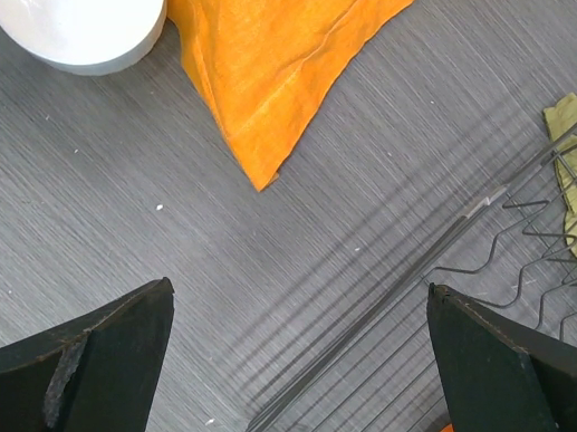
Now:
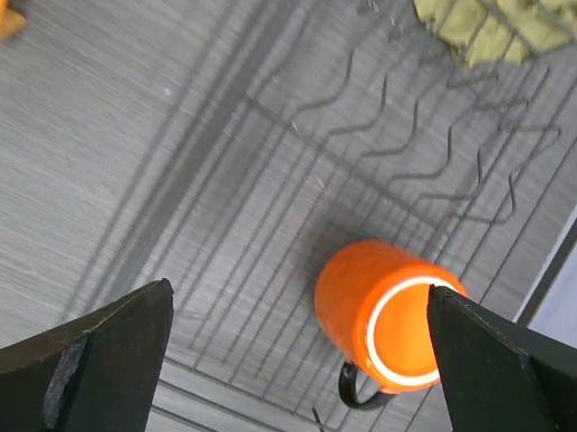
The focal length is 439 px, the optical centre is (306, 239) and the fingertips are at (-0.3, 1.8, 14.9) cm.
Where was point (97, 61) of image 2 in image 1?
[315, 215]
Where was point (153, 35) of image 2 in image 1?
[361, 206]
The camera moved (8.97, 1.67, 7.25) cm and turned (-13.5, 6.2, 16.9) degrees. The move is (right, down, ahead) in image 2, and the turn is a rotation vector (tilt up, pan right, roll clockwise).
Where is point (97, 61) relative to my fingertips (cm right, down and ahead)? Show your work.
In image 1: (315, 215)
Lens distortion: small
Without the rotation = (315, 215) rotated by (13.5, -6.2, -16.9) degrees = (244, 114)
Shift in x = 244 - 97 = 147 px
Pixels from centre = 244 - 306 = -62 px
Depth = (focal length * move right - pixels from centre * move ahead) / shift = (439 * 8.97 - (-62) * 7.25) / 147 = (3937.83 - (-449.5)) / 147 = 4387.33 / 147 = 29.8 cm
Right of the camera ≈ -14.4 cm
Down from the camera ≈ -12.3 cm
Offset = (right, down, depth) - fingertips = (-14.4, -12.3, 29.8) - (-0.3, 1.8, 14.9) = (-14.1, -14.1, 14.9) cm
Would the fingertips close on that exact spot? no
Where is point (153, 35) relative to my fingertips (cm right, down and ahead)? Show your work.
In image 1: (361, 206)
Lens distortion: small
Without the rotation = (361, 206) rotated by (13.5, -6.2, -16.9) degrees = (287, 92)
Shift in x = 287 - 153 = 134 px
Pixels from centre = 287 - 306 = -19 px
Depth = (focal length * move right - pixels from centre * move ahead) / shift = (439 * 8.97 - (-19) * 7.25) / 134 = (3937.83 - (-137.75)) / 134 = 4075.58 / 134 = 30.4 cm
Right of the camera ≈ -10.7 cm
Down from the camera ≈ -14.3 cm
Offset = (right, down, depth) - fingertips = (-10.7, -14.3, 30.4) - (-0.3, 1.8, 14.9) = (-10.4, -16.1, 15.5) cm
Would the fingertips close on that exact spot? no
